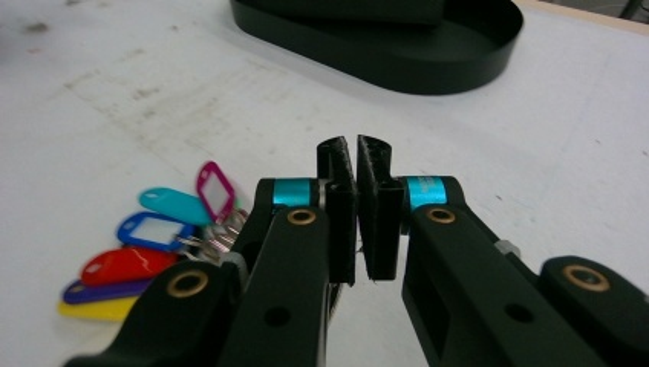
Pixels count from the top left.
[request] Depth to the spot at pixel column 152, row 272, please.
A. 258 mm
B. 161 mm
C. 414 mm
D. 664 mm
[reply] B. 161 mm
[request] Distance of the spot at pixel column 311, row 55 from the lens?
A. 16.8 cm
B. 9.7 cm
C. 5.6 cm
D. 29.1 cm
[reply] D. 29.1 cm
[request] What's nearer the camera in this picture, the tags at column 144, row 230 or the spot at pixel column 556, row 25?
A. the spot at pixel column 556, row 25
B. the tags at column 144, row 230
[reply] B. the tags at column 144, row 230
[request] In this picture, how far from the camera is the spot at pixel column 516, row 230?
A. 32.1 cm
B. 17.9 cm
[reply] B. 17.9 cm
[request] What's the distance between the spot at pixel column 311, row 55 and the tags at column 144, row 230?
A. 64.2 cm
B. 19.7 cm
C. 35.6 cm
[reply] B. 19.7 cm
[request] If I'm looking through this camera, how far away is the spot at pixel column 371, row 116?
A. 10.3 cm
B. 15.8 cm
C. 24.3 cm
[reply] C. 24.3 cm
